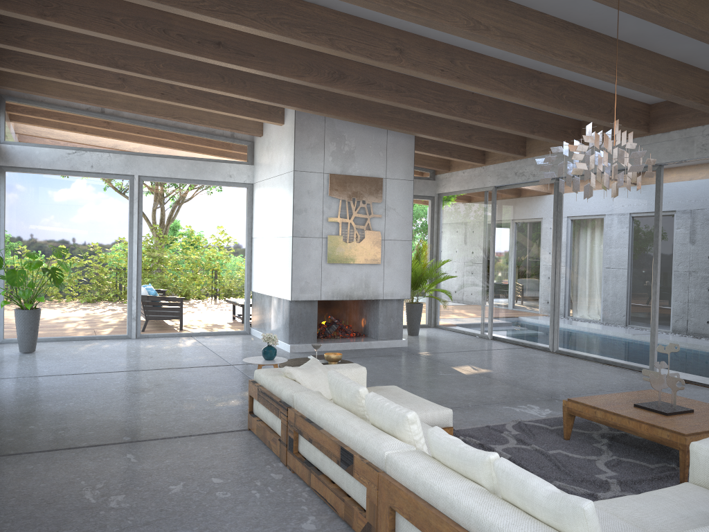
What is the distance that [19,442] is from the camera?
184 inches

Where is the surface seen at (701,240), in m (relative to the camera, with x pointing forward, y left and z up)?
(11.88, -6.70, 0.50)

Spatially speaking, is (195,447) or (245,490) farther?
(195,447)

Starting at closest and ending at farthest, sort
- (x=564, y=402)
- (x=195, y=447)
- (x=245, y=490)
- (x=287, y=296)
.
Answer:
(x=245, y=490), (x=195, y=447), (x=564, y=402), (x=287, y=296)

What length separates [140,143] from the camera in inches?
398

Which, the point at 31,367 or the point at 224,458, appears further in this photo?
the point at 31,367

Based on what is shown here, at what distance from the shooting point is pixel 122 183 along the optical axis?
10013mm

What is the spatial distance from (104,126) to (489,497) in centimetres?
924

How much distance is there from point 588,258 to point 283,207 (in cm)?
462

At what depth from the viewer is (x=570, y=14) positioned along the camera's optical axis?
563 cm

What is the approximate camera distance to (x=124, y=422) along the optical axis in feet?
17.3

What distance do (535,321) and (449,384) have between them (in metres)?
3.50

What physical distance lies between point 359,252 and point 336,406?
224 inches

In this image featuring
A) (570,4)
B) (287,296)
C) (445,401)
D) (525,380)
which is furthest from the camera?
(287,296)

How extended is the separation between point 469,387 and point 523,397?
2.15 ft

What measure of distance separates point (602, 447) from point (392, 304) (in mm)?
5330

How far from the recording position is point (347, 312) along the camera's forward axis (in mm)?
10929

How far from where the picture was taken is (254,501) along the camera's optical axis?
368 centimetres

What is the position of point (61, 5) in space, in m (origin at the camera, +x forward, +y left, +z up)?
(6.04, 2.88, 2.56)

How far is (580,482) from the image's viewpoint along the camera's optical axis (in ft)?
13.4

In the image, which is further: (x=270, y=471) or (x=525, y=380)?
(x=525, y=380)

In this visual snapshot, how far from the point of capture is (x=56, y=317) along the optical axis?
9658 millimetres

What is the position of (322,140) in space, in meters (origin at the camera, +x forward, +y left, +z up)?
(9.19, 0.48, 1.87)
